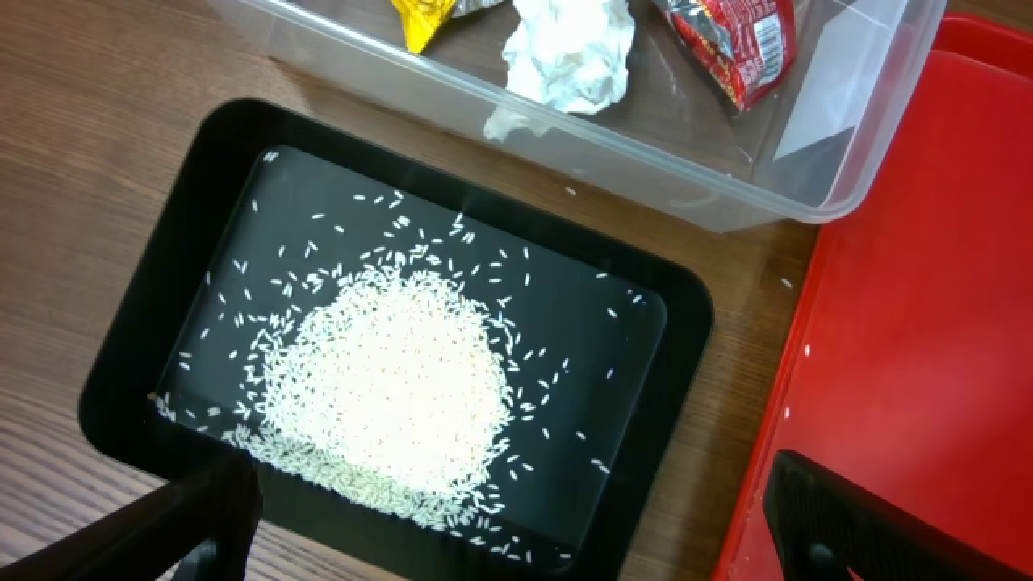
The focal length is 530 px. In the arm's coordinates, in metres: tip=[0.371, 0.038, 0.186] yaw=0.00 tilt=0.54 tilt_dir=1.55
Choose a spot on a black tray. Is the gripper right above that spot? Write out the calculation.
Black tray: pixel (270, 160)
Where the gripper would land: (510, 384)
Offset right in the image ≈ -0.134 m
Offset up in the image ≈ 0.121 m
Image right, in the arm's axes = (cos(yaw), sin(yaw)) = (cos(0.00), sin(0.00)) = (1.000, 0.000)
Image up, in the arm's axes = (-sin(yaw), cos(yaw)) = (0.000, 1.000)
Move = offset right × image right + offset up × image up = -0.134 × (1.000, 0.000) + 0.121 × (0.000, 1.000) = (-0.134, 0.121) m
New position = tip + move = (0.371, 0.038) + (-0.134, 0.121) = (0.237, 0.159) m
Distance to move = √((-0.134)² + 0.121²) = 0.181 m
Lined up (within 0.02 m)? 0.181 ≥ 0.02, so no
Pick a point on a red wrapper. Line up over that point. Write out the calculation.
Red wrapper: pixel (736, 33)
Where the gripper would land: (510, 384)
Offset right in the image ≈ 0.108 m
Offset up in the image ≈ 0.173 m
Image right, in the arm's axes = (cos(yaw), sin(yaw)) = (cos(0.00), sin(0.00)) = (1.000, 0.000)
Image up, in the arm's axes = (-sin(yaw), cos(yaw)) = (0.000, 1.000)
Move = offset right × image right + offset up × image up = 0.108 × (1.000, 0.000) + 0.173 × (0.000, 1.000) = (0.108, 0.173) m
New position = tip + move = (0.371, 0.038) + (0.108, 0.173) = (0.479, 0.211) m
Distance to move = √(0.108² + 0.173²) = 0.204 m
Already lined up (within 0.02 m)? 0.204 ≥ 0.02, so no
